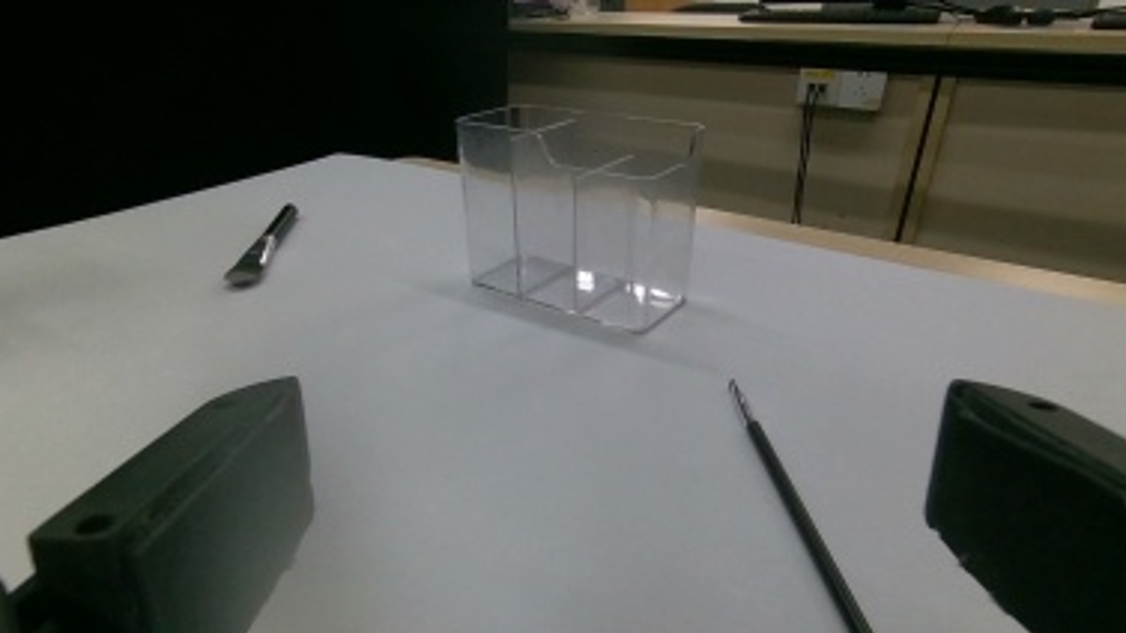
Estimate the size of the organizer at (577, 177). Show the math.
Actual size: about 13.1 cm
Edges: (467, 205), (692, 230)
Size in pixels = sqrt((692 - 467)^2 + (230 - 205)^2) = 226 px
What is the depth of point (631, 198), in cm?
31.5
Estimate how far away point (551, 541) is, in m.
0.226
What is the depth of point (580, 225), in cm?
33.8
